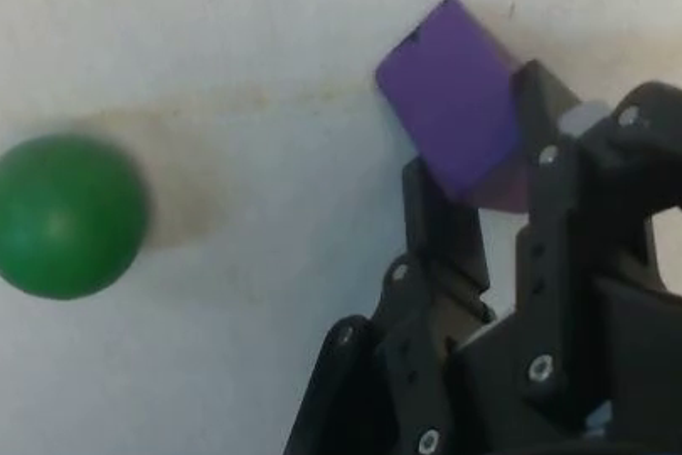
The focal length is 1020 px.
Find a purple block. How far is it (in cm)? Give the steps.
Location: (445, 78)
Endpoints: (417, 146), (510, 89)
Apparent span = √((510 - 417)² + (146 - 89)²) = 109 px
True span ≈ 2.7 cm
Depth = focal length · true span / apparent span = 1020 · 2.7 / 109 = 25.3 cm
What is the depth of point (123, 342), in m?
0.322
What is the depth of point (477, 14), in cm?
25.4
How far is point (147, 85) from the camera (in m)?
0.271
